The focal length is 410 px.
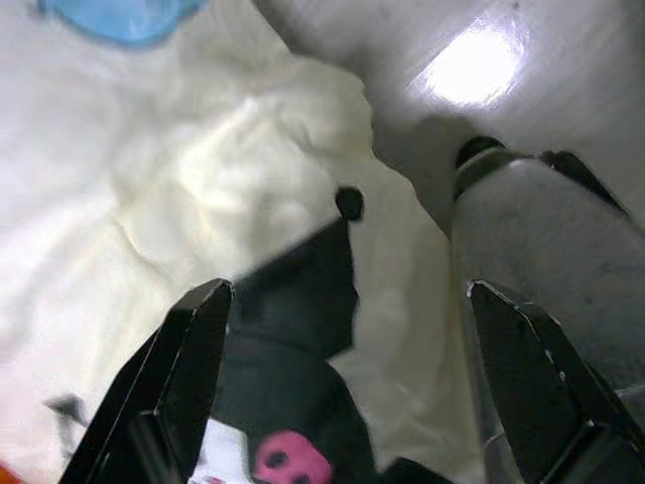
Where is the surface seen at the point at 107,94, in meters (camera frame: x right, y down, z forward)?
(-0.116, -0.078, 0.219)

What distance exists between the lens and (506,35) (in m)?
0.528

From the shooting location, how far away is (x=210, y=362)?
0.092 meters

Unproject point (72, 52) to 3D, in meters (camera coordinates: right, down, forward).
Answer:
(-0.135, -0.100, 0.219)

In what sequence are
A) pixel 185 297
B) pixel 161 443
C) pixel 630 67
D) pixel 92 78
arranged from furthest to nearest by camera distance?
pixel 630 67, pixel 92 78, pixel 185 297, pixel 161 443

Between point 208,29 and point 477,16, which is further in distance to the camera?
point 477,16

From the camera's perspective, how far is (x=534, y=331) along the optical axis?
82mm

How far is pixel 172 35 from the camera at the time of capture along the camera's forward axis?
0.755 feet

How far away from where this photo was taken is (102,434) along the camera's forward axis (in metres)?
0.065

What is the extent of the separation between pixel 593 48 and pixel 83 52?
58.1 cm

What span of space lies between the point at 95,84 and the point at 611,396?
0.253 metres

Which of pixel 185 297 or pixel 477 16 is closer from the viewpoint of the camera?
pixel 185 297

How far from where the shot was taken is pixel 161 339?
80 millimetres

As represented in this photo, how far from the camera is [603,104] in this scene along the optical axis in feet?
1.809

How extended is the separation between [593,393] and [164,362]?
0.076m

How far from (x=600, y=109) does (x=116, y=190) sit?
0.613m

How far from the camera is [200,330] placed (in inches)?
3.43

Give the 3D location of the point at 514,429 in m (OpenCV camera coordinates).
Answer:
(0.040, 0.040, 0.087)

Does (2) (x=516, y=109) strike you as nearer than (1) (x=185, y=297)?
No

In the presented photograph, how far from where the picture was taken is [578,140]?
0.578 metres

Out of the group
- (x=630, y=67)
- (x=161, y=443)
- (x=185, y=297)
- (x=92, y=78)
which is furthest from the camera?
(x=630, y=67)

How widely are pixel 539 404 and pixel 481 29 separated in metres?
0.567

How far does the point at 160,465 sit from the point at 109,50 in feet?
0.738
